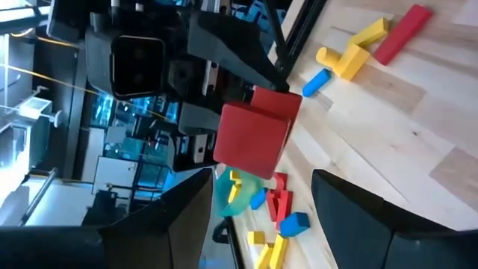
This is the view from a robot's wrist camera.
Operator: Tell me the distance from the viewpoint to the blue block at (294, 224).
Robot: Approximately 473 mm.
Operator: The blue block at (294, 224) left of the gripper? True or false?
Robot: False.
Operator: how far to the red block at (412, 22) from gripper tips in each direction
Robot: 246 mm to the right; 94 mm up; 300 mm forward.
Operator: Question for the scene: gripper goes 200 mm ahead in its facing direction — is the yellow block at (376, 31) still beyond it? True or false?
Robot: True.
Operator: Is moving up or moving down in the wrist cam view what aims the gripper at the blue block at (294, 224)?
Robot: Down.
Operator: Is the yellow block at (376, 31) higher or lower than the gripper's aim point in the wrist camera, and by what distance?
Robot: 86 mm up.
Operator: How far must the arm move sideways so the gripper is aligned with the yellow block at (376, 31)?
Robot: 222 mm to the right.
